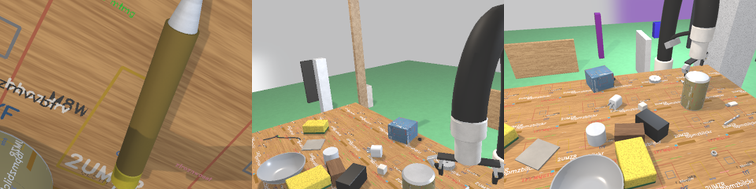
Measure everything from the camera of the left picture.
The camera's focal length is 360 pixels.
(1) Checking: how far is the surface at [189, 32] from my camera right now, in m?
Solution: The camera is 0.140 m from the surface at [189, 32].
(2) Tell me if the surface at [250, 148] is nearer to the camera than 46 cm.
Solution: yep
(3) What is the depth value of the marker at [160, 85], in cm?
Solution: Depth: 15.3 cm.
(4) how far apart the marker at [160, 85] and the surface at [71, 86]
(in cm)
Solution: The distance is about 4.5 cm.
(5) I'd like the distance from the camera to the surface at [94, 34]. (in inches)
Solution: The camera is 6.2 in from the surface at [94, 34].
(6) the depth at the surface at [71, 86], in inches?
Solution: 6.8 in from the camera.
